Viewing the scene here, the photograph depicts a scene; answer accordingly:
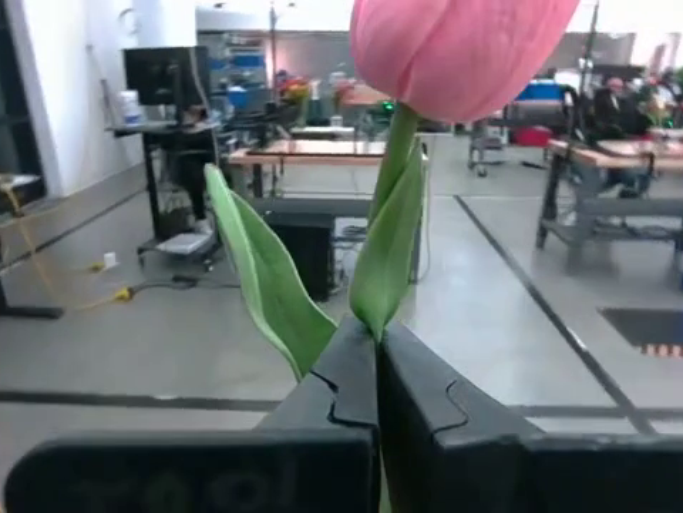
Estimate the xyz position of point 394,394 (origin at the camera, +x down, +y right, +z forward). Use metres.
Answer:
(0.024, 0.009, 0.079)

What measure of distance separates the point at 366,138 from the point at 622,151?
1.650 meters

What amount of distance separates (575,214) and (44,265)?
3.846 meters

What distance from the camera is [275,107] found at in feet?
10.656

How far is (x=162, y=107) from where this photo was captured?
9.975ft

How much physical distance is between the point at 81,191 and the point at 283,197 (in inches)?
134.20

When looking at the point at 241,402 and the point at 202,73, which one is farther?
the point at 202,73

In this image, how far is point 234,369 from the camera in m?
2.234

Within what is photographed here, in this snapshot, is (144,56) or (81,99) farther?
(81,99)

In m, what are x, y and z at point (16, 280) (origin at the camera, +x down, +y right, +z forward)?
(0.162, -2.246, 3.116)

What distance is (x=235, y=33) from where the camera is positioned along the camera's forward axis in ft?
18.705

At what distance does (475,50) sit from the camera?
0.277ft

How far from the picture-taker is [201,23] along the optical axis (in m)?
5.767

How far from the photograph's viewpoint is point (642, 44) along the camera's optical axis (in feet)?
13.730

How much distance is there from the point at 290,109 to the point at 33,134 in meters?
3.416

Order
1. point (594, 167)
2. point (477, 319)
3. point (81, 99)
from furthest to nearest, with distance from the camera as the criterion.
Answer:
point (81, 99)
point (594, 167)
point (477, 319)

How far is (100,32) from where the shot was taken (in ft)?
17.164

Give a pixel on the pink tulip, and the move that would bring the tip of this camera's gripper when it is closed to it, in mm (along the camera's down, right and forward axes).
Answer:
(454, 52), offset (-57, 12, -25)
